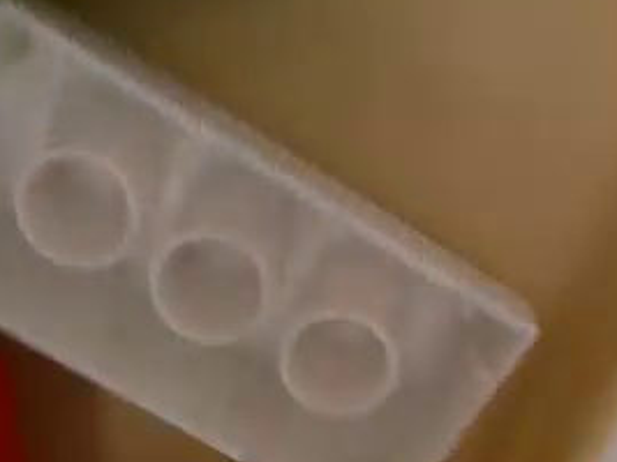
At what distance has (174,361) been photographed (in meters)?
0.103

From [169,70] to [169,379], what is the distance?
0.035 m

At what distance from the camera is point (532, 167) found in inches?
4.12

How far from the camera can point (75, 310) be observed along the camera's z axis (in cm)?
10.2

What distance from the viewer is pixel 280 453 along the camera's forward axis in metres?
0.104

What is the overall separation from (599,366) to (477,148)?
0.103ft

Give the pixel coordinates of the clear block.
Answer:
[213, 252]

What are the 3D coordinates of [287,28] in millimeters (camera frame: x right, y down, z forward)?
(-2, -23, 104)

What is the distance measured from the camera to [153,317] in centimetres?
10.2

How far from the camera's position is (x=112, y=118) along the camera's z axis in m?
0.095

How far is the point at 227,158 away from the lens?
0.315ft

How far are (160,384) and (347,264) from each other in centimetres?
2.6

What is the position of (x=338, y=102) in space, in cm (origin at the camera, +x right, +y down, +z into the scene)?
(0.4, -1.5, 10.6)

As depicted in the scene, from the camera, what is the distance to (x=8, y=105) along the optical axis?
9.6 cm

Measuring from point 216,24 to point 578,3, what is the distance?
0.041 meters
